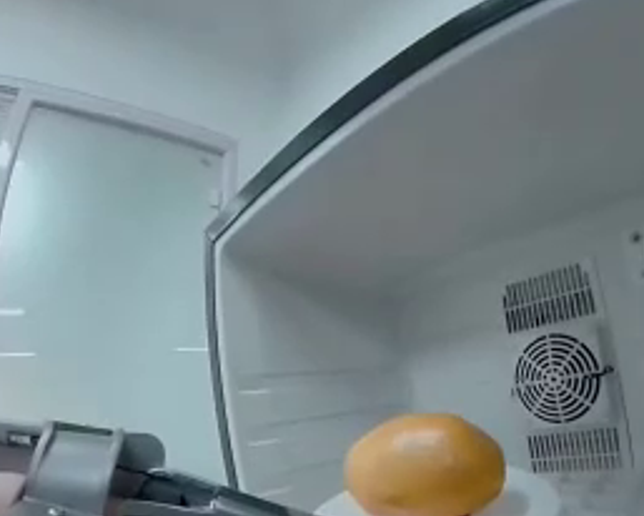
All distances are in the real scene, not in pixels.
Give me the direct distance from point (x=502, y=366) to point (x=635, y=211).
about 7.4 inches
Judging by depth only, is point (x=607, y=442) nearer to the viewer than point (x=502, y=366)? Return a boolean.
true
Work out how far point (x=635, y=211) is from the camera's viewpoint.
about 9.6 inches
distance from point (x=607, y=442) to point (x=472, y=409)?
about 5.6 inches
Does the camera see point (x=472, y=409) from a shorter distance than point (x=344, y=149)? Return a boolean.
false
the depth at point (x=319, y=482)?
about 11.8 inches
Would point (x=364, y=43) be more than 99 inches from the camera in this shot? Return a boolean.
false
